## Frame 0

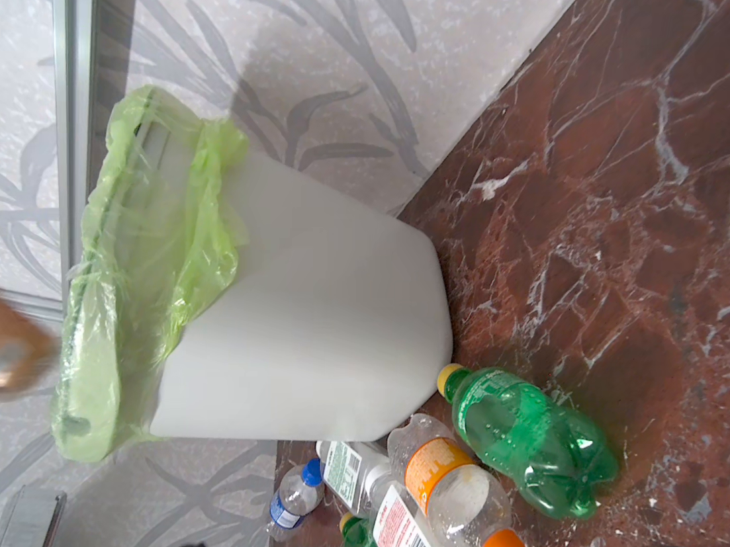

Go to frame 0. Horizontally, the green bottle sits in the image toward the right.
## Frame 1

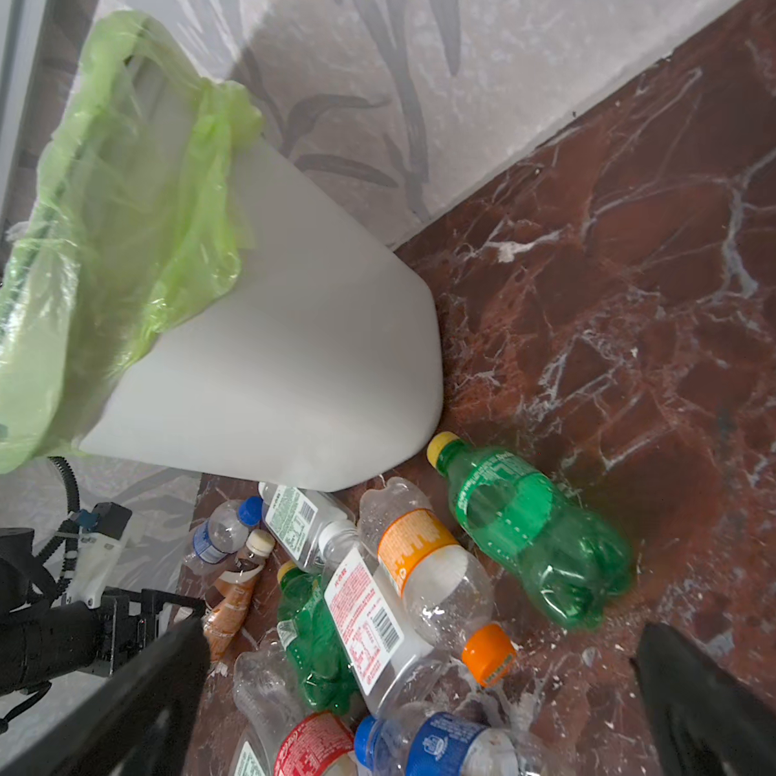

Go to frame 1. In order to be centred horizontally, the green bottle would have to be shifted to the left.
